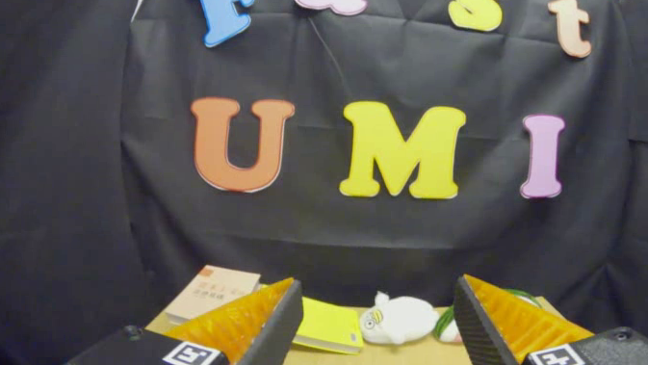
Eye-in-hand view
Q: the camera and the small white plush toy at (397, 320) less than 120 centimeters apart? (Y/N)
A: Y.
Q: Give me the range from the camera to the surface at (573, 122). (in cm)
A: Approx. 75.1 centimeters.
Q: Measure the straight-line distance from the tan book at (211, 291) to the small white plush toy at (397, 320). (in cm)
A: Approx. 43.8 centimeters.
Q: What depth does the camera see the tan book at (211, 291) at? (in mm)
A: Approx. 672 millimeters.
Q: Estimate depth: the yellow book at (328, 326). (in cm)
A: Approx. 64.5 centimeters.
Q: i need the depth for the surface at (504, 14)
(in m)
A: Approx. 0.719 meters.
